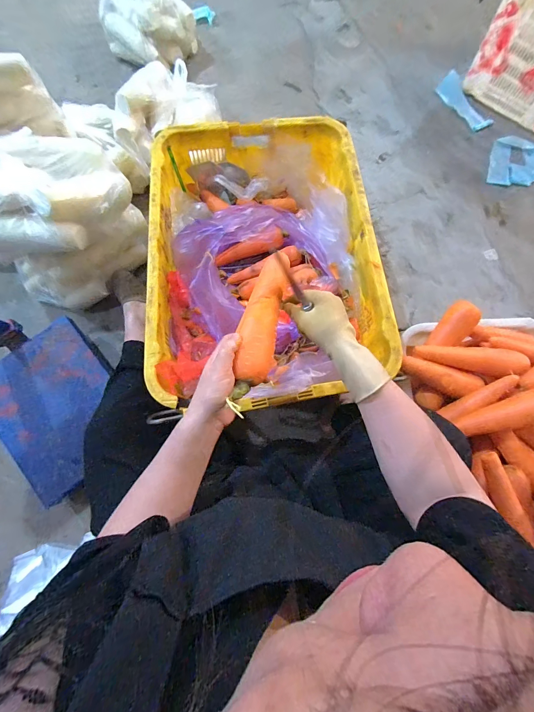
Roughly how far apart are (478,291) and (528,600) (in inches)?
34.98

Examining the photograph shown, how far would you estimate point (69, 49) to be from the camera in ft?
3.873

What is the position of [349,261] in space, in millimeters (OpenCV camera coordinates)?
(190, -223, 683)

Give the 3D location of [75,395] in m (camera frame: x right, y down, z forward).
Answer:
(-0.500, 0.099, 0.795)

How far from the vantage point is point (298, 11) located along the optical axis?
3.769ft

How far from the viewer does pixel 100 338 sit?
90.6 cm

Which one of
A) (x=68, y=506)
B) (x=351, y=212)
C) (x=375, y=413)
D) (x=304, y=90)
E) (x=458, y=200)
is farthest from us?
(x=304, y=90)

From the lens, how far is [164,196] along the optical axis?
0.661 m

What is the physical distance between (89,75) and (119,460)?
151.8cm

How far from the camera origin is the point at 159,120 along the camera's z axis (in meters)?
0.881

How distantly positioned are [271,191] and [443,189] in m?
0.616

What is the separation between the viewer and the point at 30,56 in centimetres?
110.6

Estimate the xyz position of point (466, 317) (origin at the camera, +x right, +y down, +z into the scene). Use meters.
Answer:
(0.391, -0.080, 0.590)

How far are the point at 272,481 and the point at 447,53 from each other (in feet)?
5.273

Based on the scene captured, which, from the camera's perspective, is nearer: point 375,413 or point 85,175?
point 375,413

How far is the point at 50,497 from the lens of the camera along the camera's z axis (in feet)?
2.559

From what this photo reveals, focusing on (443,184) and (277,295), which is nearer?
(277,295)

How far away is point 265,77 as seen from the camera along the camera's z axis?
116.8 centimetres

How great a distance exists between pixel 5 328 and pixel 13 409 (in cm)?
21.6

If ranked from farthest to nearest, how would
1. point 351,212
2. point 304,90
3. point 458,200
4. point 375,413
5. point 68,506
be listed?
1. point 304,90
2. point 458,200
3. point 68,506
4. point 351,212
5. point 375,413

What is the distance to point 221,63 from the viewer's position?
1202mm

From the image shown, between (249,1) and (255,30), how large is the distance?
123mm

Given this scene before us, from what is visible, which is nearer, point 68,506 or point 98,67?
point 68,506
